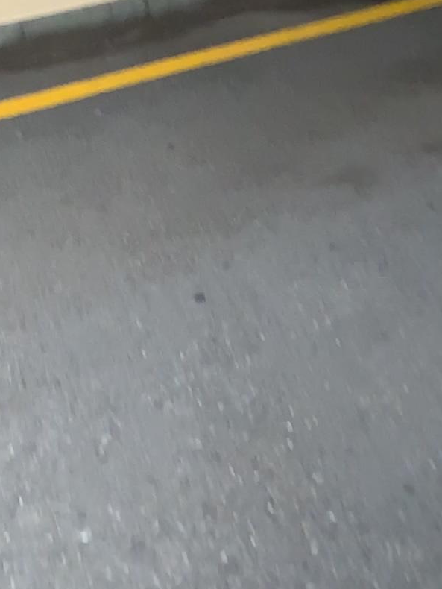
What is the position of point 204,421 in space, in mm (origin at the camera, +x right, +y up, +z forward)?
(-34, -243, 2350)

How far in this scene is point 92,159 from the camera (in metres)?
3.66

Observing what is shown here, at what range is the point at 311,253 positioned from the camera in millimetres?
2999

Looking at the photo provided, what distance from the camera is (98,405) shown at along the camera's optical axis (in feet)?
7.91

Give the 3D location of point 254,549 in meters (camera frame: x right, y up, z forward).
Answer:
(0.05, -0.41, 2.02)

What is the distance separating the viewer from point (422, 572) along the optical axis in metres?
1.97

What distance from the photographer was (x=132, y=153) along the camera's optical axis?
3699 mm

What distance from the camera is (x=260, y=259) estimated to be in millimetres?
2982

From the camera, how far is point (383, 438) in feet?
7.49

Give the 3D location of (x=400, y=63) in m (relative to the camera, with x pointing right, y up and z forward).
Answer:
(0.67, 0.86, 4.44)

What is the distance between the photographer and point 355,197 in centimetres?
331

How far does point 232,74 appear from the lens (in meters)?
4.43
